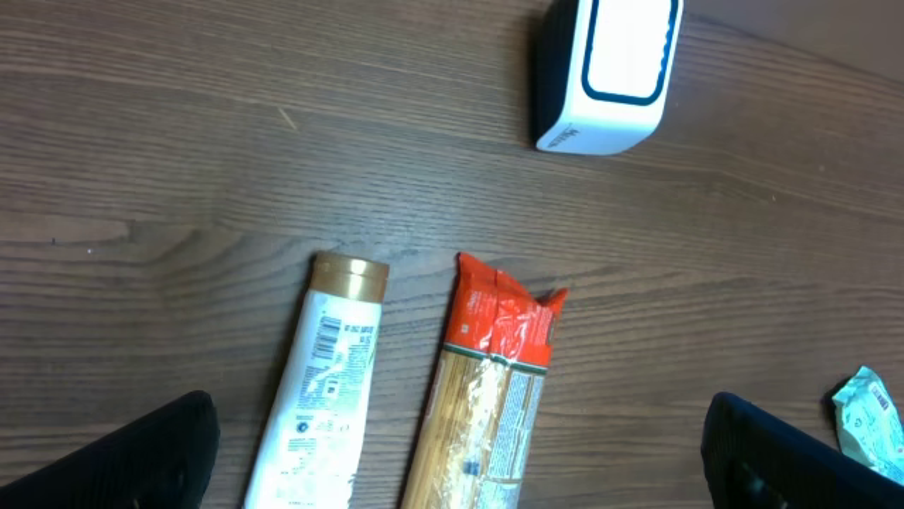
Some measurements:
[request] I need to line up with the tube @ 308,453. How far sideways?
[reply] 0.090 meters left.
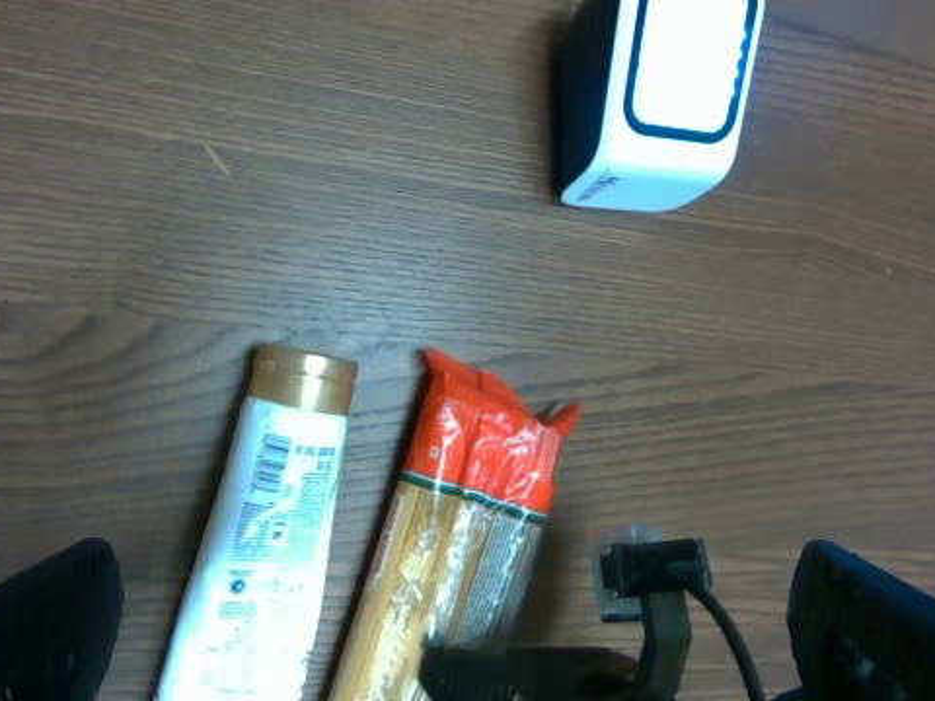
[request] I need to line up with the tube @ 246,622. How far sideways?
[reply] 0.090 meters left.
